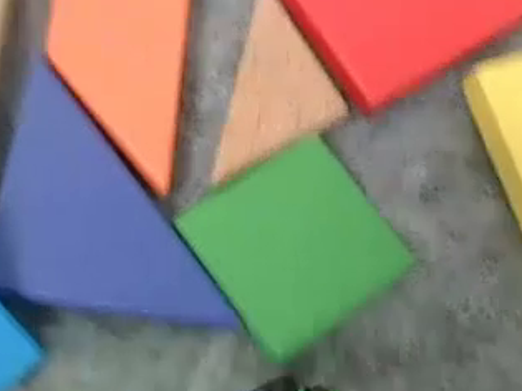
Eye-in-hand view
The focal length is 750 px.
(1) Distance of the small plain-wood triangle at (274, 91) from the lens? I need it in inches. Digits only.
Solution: 6.1
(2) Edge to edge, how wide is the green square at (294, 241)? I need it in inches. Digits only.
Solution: 1.4
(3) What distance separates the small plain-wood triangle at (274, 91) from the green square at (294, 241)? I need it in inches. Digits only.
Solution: 1.2
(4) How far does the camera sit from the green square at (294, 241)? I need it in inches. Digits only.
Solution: 5.8
